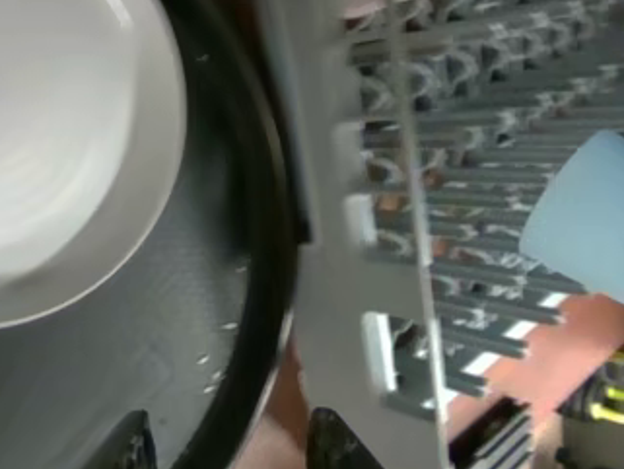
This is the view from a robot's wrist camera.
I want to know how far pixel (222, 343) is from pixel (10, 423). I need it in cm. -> Approx. 12.7 cm
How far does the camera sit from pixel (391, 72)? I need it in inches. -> Approx. 12.2 in
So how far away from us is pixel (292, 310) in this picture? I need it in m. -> Approx. 0.408 m
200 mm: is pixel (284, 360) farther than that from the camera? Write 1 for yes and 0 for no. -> 1
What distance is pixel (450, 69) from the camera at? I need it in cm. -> Approx. 48.9 cm
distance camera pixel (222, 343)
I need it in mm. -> Approx. 370 mm
